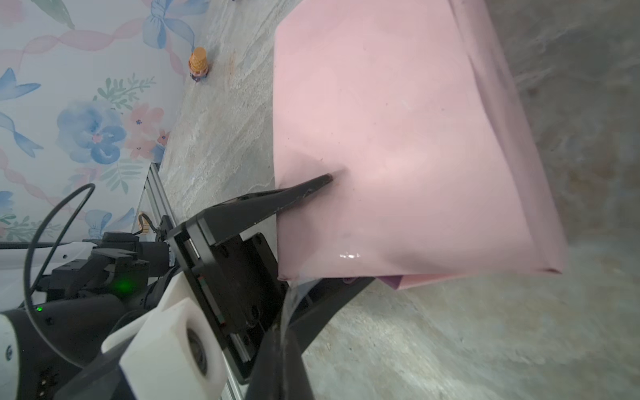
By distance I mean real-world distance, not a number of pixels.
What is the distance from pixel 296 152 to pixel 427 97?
0.299ft

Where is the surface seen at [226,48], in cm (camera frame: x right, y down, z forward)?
(-16.7, -25.1, 45.5)

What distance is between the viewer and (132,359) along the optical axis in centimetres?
8.0

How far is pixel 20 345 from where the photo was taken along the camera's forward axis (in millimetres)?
113

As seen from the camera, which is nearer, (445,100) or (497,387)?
(445,100)

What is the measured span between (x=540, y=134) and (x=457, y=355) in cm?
13.5

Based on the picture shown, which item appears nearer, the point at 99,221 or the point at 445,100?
the point at 445,100

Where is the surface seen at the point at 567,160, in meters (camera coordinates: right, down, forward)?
(0.133, -0.020, 0.168)

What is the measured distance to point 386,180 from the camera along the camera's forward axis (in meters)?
0.15

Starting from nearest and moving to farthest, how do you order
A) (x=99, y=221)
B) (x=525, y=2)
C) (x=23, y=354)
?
(x=23, y=354) → (x=525, y=2) → (x=99, y=221)

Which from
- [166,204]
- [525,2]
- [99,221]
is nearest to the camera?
[525,2]

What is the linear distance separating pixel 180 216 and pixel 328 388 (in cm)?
41.0

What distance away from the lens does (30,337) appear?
0.382ft

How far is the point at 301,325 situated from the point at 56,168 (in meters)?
0.72

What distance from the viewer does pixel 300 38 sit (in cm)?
21.1

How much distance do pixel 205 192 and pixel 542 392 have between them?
17.44 inches

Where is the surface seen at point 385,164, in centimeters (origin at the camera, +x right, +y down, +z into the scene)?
(3.4, -1.8, 15.1)

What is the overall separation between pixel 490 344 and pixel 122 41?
2.393ft

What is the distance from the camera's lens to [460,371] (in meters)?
0.19

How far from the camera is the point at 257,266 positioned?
18.9cm

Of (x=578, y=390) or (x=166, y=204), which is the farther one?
(x=166, y=204)

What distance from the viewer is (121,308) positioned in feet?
0.53

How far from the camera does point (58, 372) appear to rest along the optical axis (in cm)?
12.2
